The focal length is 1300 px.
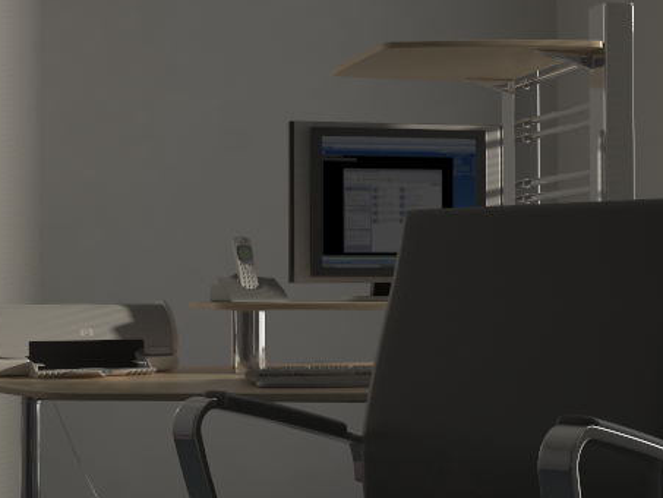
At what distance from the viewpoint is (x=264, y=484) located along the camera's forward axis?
15.1ft

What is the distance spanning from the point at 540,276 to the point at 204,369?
1.32 metres

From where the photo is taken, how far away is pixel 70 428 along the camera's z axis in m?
4.39

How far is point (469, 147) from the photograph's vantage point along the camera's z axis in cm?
308

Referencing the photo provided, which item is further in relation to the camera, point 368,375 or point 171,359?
point 171,359

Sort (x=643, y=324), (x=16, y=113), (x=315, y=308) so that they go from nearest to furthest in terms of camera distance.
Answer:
(x=643, y=324) → (x=315, y=308) → (x=16, y=113)

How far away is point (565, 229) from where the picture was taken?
1.85 m

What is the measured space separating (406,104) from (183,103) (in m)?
0.83

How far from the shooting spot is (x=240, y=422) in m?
4.57

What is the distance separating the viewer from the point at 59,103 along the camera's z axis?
4.41 metres

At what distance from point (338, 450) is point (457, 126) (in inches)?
75.0

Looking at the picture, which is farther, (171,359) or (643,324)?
(171,359)

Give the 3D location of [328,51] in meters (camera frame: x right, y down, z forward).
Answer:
(-0.01, -0.71, 4.71)

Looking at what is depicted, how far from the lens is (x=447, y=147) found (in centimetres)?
307

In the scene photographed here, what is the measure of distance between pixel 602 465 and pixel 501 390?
0.19m

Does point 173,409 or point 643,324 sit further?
point 173,409

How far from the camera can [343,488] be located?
4.68m

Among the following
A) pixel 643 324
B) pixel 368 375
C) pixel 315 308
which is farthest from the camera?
pixel 315 308

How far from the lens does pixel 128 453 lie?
14.6ft

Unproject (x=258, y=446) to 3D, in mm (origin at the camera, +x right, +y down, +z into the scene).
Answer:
(-260, 697, 4588)

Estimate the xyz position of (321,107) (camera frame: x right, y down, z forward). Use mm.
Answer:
(-38, -510, 4691)

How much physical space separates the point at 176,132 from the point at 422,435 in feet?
9.26

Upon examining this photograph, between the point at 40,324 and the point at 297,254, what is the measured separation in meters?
0.60
